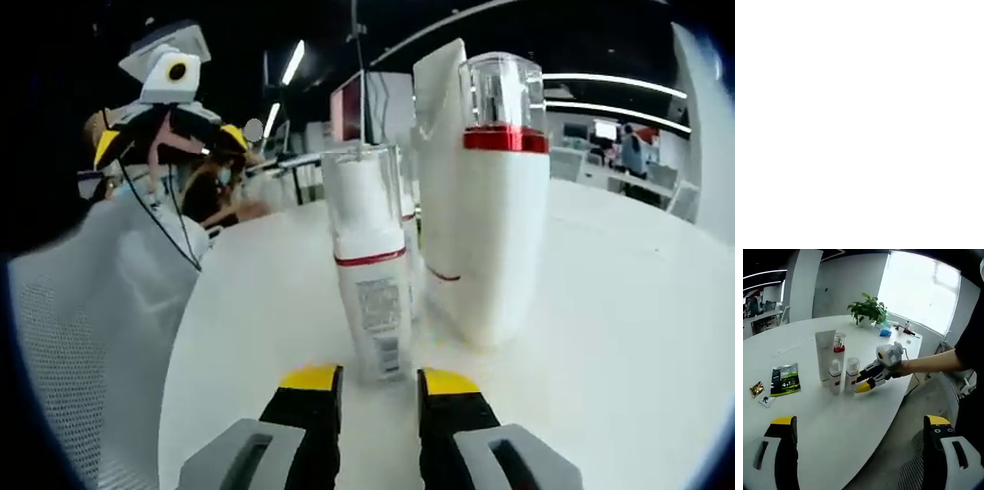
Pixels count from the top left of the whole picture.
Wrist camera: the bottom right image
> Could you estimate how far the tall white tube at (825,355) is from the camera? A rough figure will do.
about 11 inches
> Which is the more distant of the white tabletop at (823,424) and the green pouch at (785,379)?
the green pouch
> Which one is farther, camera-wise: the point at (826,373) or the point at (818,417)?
the point at (826,373)
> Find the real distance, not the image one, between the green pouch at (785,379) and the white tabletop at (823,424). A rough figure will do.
about 9 inches
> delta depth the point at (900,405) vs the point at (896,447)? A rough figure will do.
about 5 inches
